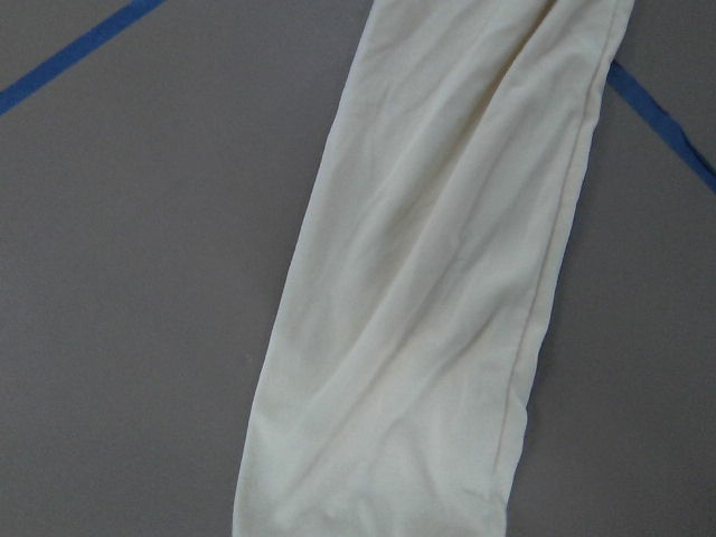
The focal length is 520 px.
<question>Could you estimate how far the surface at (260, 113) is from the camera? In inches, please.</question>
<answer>The depth is 8.8 inches.</answer>
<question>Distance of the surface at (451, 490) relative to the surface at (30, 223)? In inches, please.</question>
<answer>Best guess: 8.0 inches.</answer>
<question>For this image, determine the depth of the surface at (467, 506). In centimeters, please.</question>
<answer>Its depth is about 19.1 centimeters.</answer>
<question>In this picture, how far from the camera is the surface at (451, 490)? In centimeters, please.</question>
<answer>I'd say 19.2 centimeters.</answer>
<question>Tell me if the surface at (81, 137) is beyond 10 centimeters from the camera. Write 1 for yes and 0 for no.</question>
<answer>1</answer>
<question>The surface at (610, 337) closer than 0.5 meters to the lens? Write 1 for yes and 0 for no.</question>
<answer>1</answer>
